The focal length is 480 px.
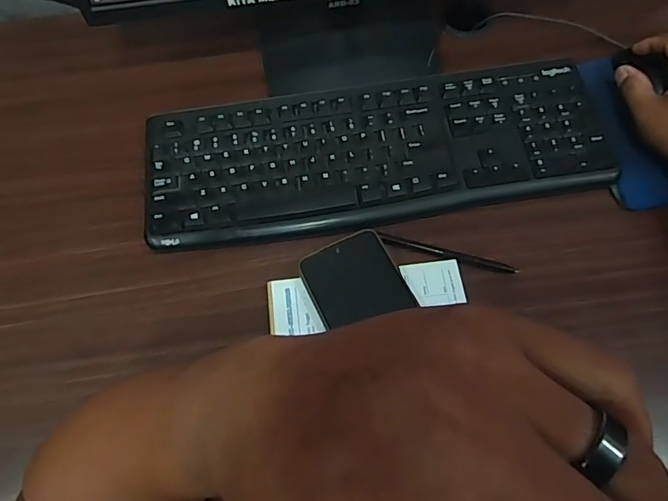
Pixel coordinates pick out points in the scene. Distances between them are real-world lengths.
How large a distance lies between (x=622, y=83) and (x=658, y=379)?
28.2cm

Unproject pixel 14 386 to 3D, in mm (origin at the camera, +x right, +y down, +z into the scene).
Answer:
(-267, 114, 398)

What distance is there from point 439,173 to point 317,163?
0.115 metres

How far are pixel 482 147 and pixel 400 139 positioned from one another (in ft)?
0.257

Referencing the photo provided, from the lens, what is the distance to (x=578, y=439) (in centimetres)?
10.2

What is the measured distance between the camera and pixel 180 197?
1.444ft

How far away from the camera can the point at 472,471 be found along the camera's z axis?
9.0 cm

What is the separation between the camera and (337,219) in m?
0.437

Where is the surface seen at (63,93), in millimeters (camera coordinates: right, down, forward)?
(-302, -175, 532)

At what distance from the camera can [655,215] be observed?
1.440 ft

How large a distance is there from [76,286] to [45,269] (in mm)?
35

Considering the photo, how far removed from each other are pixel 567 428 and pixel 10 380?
1.455ft

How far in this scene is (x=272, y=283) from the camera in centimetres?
41.7

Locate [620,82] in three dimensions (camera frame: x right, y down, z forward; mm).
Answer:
(284, -166, 471)

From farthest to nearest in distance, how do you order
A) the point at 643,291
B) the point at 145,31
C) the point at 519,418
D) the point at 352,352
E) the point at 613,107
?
the point at 145,31, the point at 613,107, the point at 643,291, the point at 352,352, the point at 519,418

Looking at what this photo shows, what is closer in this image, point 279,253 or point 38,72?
point 279,253

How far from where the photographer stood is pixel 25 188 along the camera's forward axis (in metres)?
0.487

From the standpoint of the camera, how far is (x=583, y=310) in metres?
0.417

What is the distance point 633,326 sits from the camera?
0.403 metres

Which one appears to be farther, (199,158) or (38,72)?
(38,72)

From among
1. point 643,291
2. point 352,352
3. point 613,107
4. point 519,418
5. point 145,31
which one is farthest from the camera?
point 145,31

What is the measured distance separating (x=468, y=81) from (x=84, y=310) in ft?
1.405
